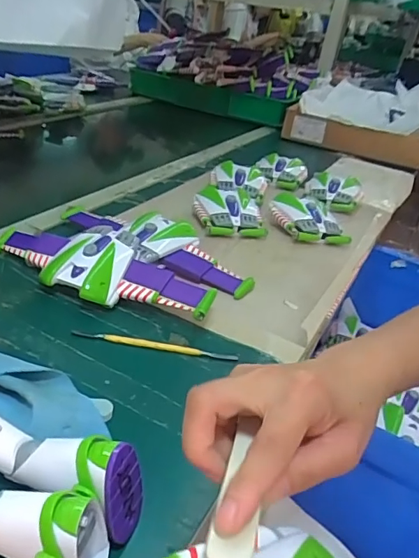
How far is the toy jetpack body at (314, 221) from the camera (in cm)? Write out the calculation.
Opposite edges: (271, 216), (350, 237)
Actual size across the view ~ 13.2 cm
Size in the image = sqrt((350 - 271)**2 + (237 - 216)**2) = 82 px
Focal length ~ 490 px
Depth = focal length * actual size / size in the image = 490 * 13.2 / 82 = 78.9 cm
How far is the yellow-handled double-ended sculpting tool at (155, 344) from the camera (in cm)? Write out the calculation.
Opposite edges: (72, 331), (238, 359)
Actual size across the view ~ 17.2 cm
Size in the image = sqrt((238 - 72)**2 + (359 - 331)**2) = 168 px
Depth = focal length * actual size / size in the image = 490 * 17.2 / 168 = 50.2 cm
